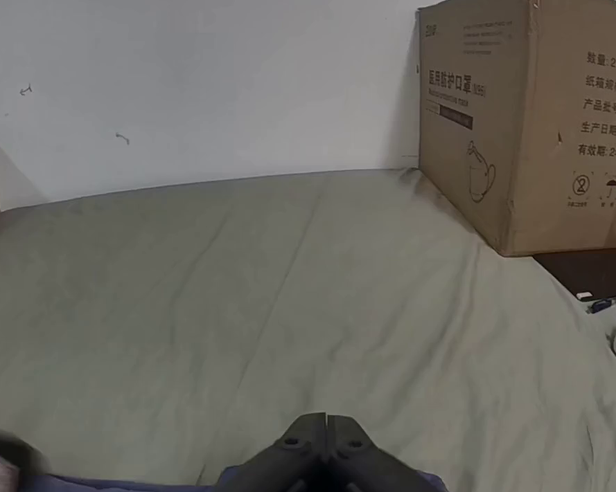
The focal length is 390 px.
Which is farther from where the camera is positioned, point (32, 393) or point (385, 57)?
point (385, 57)

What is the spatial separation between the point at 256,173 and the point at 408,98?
519mm

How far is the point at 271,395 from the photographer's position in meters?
0.419

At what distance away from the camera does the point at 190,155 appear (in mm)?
1171

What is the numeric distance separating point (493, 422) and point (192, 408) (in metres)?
0.327

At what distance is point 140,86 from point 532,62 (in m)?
1.037

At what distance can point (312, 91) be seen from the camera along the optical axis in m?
1.100

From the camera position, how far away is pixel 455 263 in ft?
2.154

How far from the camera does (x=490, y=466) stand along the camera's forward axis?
1.025 feet

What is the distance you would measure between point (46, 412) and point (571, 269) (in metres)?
0.845

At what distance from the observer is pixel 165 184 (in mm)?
1215

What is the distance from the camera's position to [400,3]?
0.981 m

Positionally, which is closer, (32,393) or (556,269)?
(32,393)

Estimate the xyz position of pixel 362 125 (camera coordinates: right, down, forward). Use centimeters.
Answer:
(16.2, -36.6, 115.2)

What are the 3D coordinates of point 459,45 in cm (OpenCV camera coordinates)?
(33.8, -45.7, 77.8)

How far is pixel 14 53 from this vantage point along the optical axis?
38.15 inches

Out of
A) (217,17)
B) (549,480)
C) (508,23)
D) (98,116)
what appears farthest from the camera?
(98,116)

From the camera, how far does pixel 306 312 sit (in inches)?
21.88

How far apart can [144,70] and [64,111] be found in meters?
0.313

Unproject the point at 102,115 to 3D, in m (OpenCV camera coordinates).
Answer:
(-0.646, -0.411, 1.097)

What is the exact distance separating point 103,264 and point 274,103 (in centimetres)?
67.2

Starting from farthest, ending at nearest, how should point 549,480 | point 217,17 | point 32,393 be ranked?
point 217,17 → point 32,393 → point 549,480

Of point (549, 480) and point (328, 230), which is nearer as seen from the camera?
point (549, 480)
